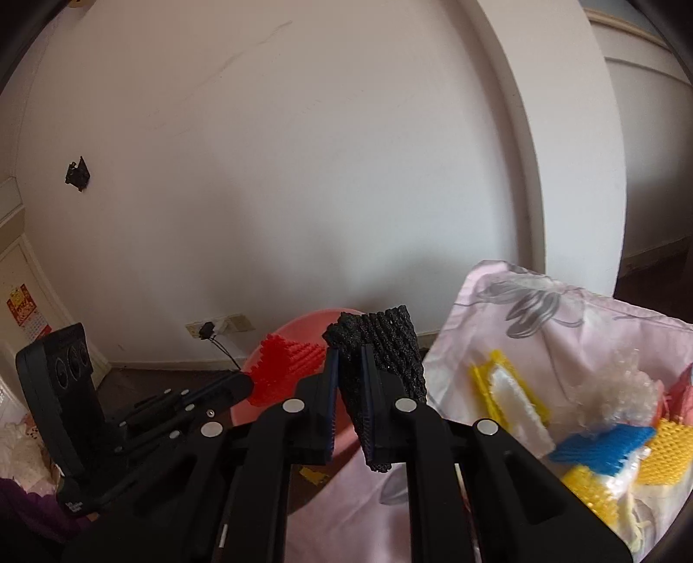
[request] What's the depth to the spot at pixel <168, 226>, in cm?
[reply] 78 cm
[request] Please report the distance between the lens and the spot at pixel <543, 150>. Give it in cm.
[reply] 36 cm
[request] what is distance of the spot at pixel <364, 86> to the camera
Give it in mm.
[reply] 455 mm
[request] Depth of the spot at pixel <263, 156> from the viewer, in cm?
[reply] 59 cm
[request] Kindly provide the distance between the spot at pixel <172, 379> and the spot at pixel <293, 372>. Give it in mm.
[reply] 1748 mm
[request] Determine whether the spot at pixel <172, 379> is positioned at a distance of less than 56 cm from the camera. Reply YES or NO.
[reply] NO
